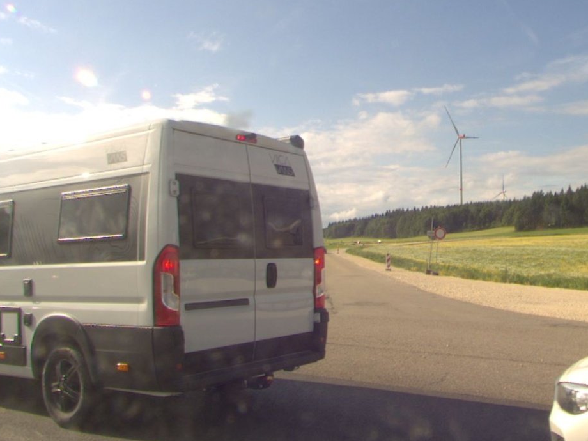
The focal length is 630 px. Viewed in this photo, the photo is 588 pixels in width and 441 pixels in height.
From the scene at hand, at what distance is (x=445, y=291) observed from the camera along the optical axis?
936 inches

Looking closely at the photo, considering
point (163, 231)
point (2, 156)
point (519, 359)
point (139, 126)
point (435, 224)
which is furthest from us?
point (435, 224)

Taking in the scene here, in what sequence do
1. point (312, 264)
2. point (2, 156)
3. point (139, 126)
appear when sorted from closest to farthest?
point (139, 126), point (312, 264), point (2, 156)

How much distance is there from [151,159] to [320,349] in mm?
2340

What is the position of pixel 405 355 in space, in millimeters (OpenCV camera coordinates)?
(1625, 1887, 8961)

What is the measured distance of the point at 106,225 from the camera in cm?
579

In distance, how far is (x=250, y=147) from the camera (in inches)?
223

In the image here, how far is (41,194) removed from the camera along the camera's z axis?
236 inches

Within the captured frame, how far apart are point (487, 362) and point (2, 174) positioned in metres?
6.10

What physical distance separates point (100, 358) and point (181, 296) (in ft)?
2.90

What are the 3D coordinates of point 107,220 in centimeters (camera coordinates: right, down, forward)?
(-160, 1, 579)

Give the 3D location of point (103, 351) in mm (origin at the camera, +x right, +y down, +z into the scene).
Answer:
(-1498, 1021, 5297)

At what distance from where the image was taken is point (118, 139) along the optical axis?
5485 mm

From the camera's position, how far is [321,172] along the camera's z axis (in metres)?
6.36

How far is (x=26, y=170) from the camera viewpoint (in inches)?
249

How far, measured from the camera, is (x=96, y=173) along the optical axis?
559cm

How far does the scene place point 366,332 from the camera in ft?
38.2

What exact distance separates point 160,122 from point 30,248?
177 cm

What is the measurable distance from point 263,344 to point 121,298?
1.24 meters

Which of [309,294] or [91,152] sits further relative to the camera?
[309,294]

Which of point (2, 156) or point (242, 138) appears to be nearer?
point (242, 138)

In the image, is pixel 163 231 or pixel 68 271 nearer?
pixel 163 231

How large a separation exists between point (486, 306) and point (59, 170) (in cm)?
1388
